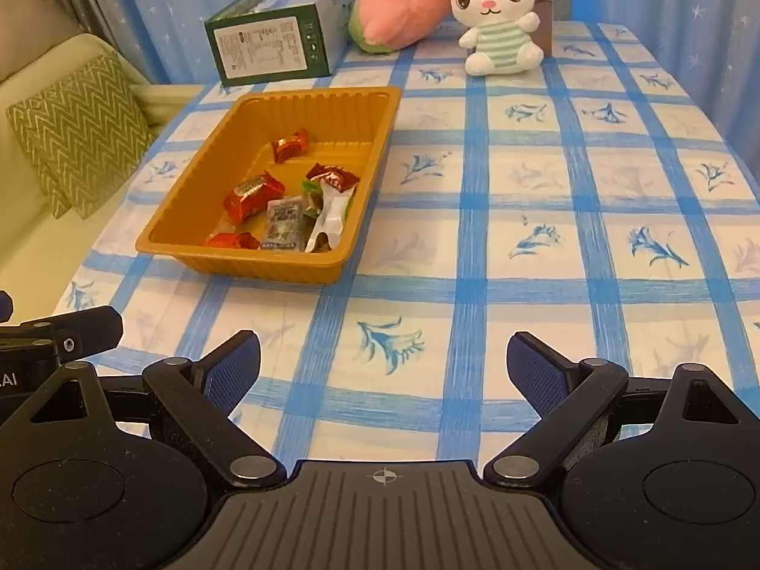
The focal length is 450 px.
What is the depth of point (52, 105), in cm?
97.1
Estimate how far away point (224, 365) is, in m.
0.101
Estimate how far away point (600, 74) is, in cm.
59.9
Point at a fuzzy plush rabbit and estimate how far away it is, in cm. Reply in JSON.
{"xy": [493, 3], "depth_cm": 55.3}
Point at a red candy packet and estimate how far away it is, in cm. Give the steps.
Location: (250, 198)
Edges: (227, 212), (278, 181)
Size in pixels = sqrt((278 - 227)**2 + (212 - 181)**2) = 60 px
Actual size ~ 6.5 cm
Depth = focal length * actual size / size in pixels = 450 * 6.5 / 60 = 48.8 cm
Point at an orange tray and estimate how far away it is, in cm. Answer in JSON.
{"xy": [347, 122], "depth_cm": 53.4}
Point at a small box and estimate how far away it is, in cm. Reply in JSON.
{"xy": [287, 27], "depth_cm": 63.8}
